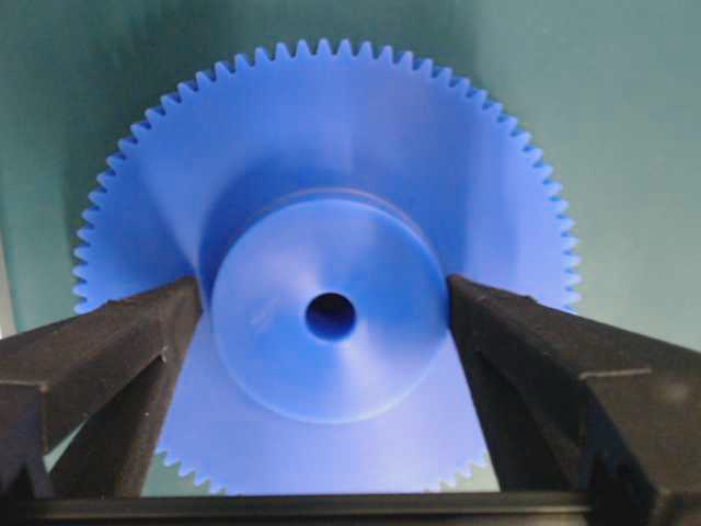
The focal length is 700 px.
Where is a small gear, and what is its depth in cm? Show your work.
Location: (329, 319)
Opposite edges: (74, 271), (576, 261)
Size in the image = √((576 - 74)² + (271 - 261)²) = 502 px
Actual size ≈ 12.8 cm
Distance from the camera = focal length · actual size / size in the image = 700 · 12.8 / 502 = 17.8 cm
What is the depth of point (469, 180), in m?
0.17
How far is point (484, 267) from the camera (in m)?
0.18
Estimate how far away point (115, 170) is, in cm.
17.0
